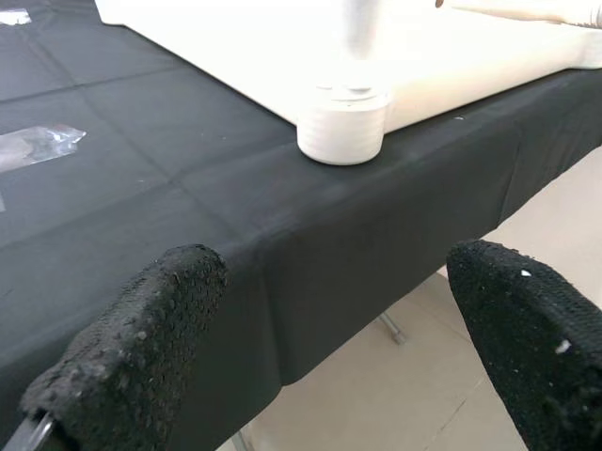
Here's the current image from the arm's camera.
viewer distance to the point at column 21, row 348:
14.9 cm
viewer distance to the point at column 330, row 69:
21.1 cm
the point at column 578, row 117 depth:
37.7 cm
